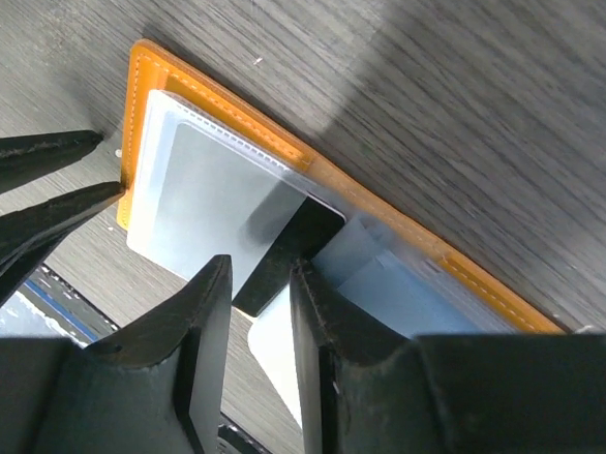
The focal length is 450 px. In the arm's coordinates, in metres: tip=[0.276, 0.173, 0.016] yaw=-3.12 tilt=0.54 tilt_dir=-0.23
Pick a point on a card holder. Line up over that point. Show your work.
Card holder: pixel (161, 71)
Where the gripper would land: (265, 257)
Offset right in the picture ≈ -0.031 m
Offset up in the picture ≈ 0.060 m
Picture right, in the arm's axes = (cos(yaw), sin(yaw)) = (cos(-3.12), sin(-3.12)) = (-1.000, -0.022)
Picture up, in the arm's axes = (-sin(yaw), cos(yaw)) = (0.022, -1.000)
Move = offset right * picture right + offset up * picture up = -0.031 * (-1.000, -0.022) + 0.060 * (0.022, -1.000) = (0.032, -0.059) m
Target = tip + move = (0.276, 0.173) + (0.032, -0.059) = (0.308, 0.114) m
Length of the move = sqrt(0.032^2 + (-0.059)^2) = 0.067 m
Lined up to begin with (within 0.02 m)? 0.067 >= 0.02, so no
